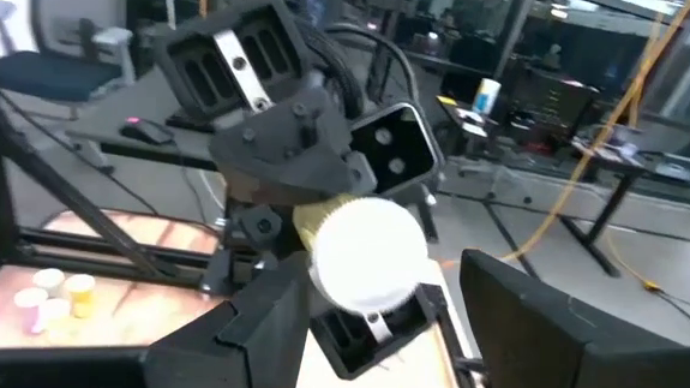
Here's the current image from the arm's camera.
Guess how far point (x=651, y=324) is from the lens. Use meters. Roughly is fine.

2.32m

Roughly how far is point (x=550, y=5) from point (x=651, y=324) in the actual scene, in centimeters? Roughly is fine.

259cm

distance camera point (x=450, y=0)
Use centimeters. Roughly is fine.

334cm

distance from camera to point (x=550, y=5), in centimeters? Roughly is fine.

325cm

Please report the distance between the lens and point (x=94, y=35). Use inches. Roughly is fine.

89in

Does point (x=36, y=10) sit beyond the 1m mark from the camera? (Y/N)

Y

